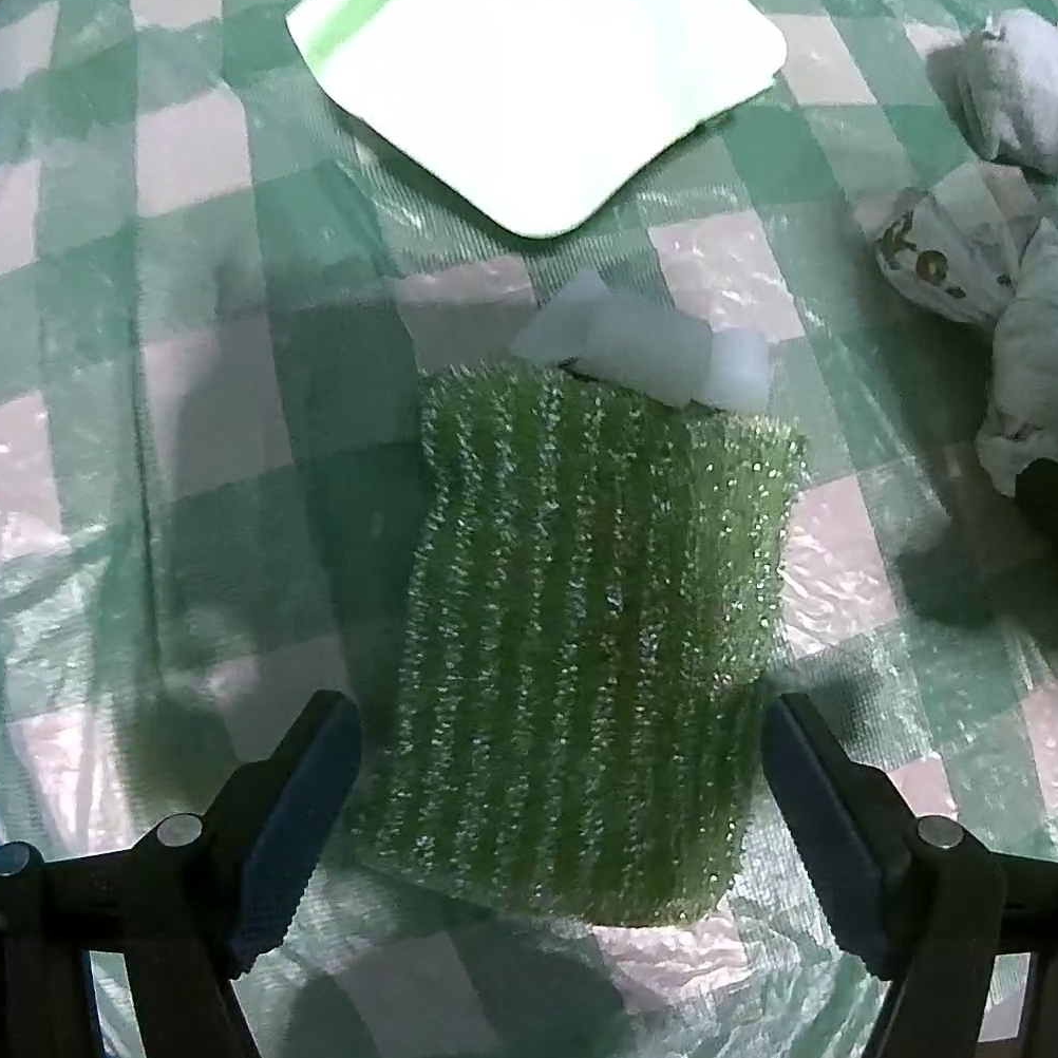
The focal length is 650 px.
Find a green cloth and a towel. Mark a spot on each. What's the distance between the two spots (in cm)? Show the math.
Green cloth: at (570, 761), depth ≈ 10.2 cm
Towel: at (1027, 79), depth ≈ 10.2 cm
Difference across the image ≈ 19.4 cm
Depth difference = 10.2 - 10.2 = 0.0 cm
Total distance = √(difference across the image² + depth difference²) = √(19.4² + 0.0²) = 19.4 cm
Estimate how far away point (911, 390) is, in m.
0.127
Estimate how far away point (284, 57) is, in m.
0.111
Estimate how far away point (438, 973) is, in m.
0.105
